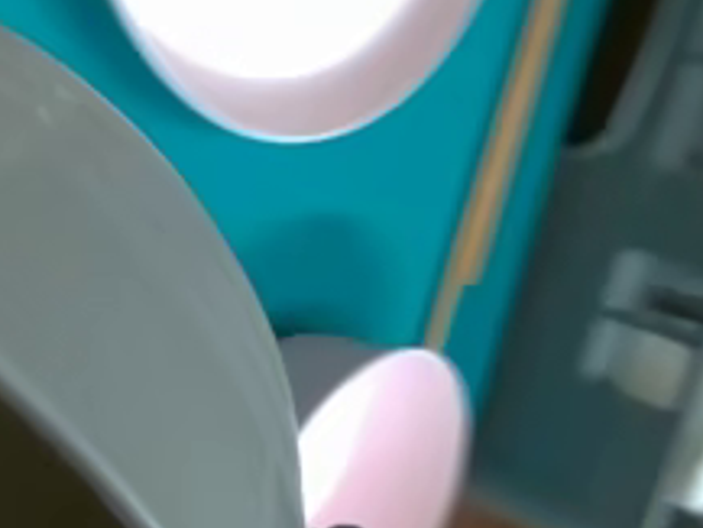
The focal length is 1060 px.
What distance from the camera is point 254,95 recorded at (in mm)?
311

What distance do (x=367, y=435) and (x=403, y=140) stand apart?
11.1cm

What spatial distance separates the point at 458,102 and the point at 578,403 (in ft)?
0.483

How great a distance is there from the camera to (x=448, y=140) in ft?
1.364

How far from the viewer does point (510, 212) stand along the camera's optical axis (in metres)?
0.457

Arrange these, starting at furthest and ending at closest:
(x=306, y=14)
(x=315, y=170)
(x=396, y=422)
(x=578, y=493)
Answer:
1. (x=578, y=493)
2. (x=396, y=422)
3. (x=315, y=170)
4. (x=306, y=14)

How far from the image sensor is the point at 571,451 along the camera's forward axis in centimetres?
46.7

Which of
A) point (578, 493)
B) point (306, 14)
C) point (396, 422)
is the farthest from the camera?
point (578, 493)

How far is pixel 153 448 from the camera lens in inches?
2.79

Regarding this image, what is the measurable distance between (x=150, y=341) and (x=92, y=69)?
8.10 inches

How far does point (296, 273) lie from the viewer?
36.7 centimetres

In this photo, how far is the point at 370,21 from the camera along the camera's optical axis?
13.47 inches

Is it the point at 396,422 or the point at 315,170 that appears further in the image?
the point at 396,422

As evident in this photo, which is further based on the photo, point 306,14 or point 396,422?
point 396,422

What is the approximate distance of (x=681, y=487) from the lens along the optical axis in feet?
1.497

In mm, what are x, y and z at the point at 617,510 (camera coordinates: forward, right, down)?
(455, 111, 103)

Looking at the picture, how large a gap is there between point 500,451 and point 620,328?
7.8 cm

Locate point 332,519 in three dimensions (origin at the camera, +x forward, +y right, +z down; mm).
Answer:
(408, -8, 97)

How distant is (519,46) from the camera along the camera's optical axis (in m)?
0.432

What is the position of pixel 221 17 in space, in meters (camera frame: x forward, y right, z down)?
(0.296, -0.037, -0.070)
